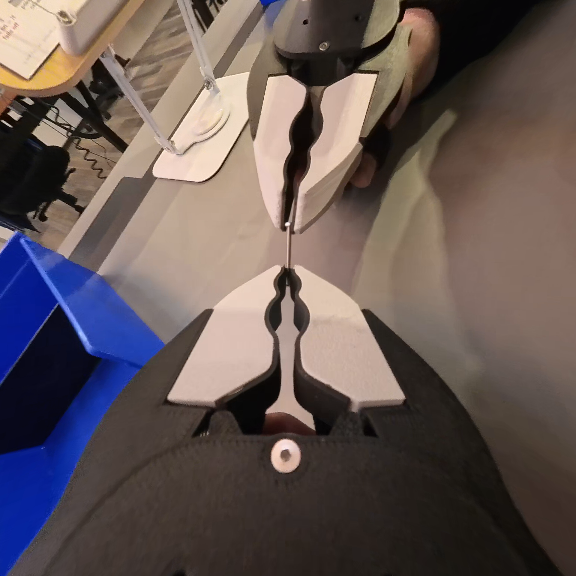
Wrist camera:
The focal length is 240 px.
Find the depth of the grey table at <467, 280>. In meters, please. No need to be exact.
0.17 m
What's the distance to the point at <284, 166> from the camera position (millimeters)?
134 mm
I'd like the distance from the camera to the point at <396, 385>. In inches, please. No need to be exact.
3 in
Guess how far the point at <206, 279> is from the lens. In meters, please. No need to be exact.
0.28 m
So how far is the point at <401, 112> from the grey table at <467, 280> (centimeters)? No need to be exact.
13 cm
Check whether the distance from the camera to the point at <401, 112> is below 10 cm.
Nope
